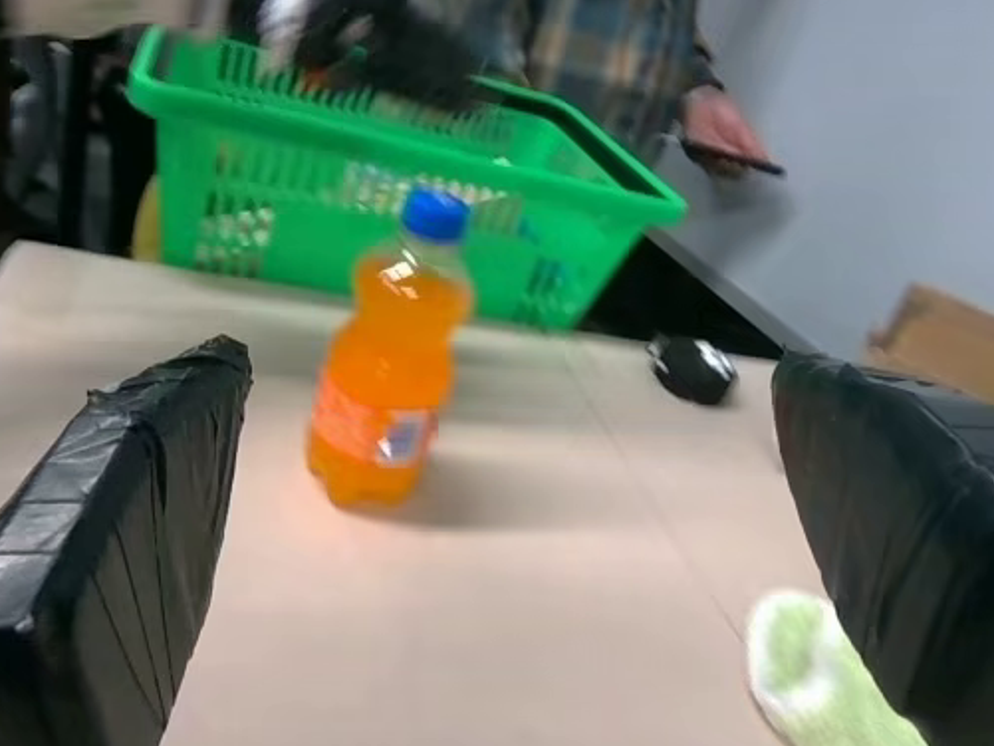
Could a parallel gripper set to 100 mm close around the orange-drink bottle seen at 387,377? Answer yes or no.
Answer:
yes
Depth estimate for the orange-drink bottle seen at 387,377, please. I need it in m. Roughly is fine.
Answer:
0.36 m
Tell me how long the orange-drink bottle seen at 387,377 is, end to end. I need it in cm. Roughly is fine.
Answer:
16 cm
